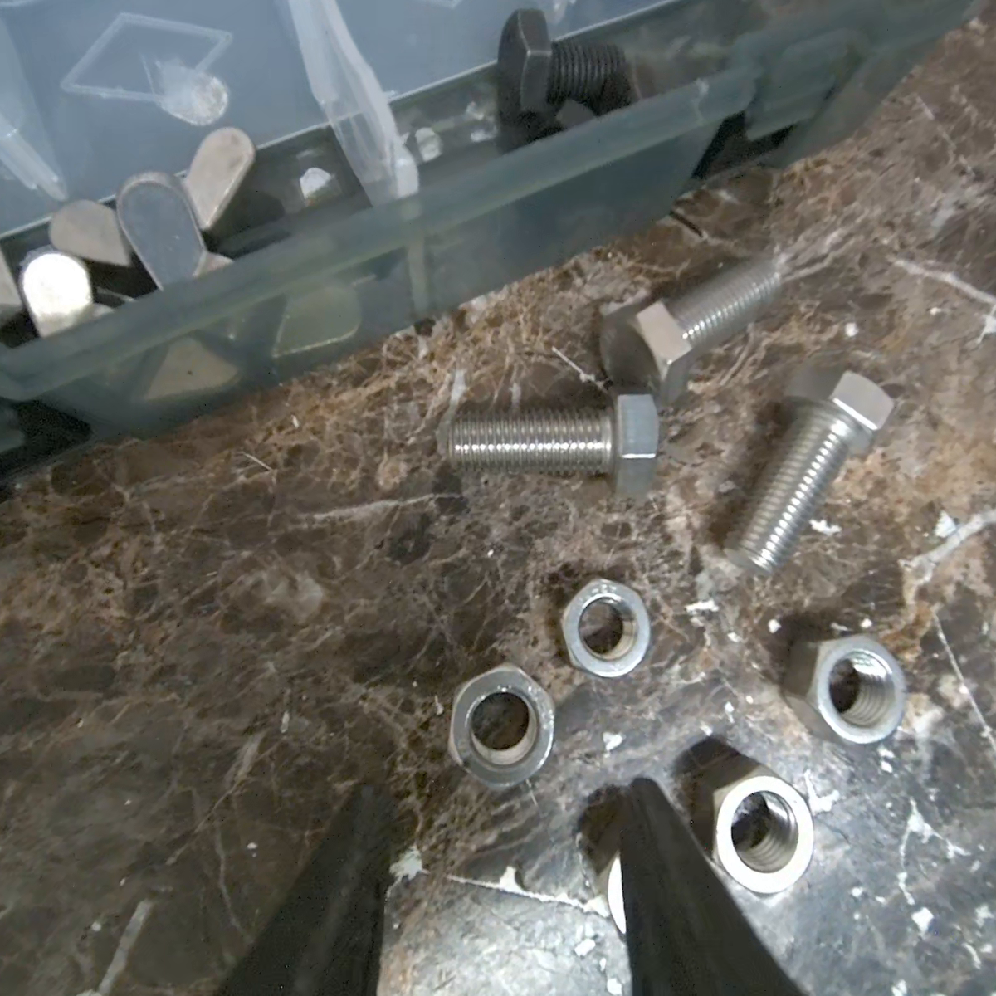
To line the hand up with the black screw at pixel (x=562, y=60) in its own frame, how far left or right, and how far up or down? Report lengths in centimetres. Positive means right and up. (1.6, 11.8)
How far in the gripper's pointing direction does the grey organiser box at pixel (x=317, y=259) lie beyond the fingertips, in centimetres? 4.9
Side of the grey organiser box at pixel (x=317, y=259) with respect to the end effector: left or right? left
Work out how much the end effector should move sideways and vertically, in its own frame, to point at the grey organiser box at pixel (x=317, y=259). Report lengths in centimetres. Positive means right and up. (-3.5, 7.8)
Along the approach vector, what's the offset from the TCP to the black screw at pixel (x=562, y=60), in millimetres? 121
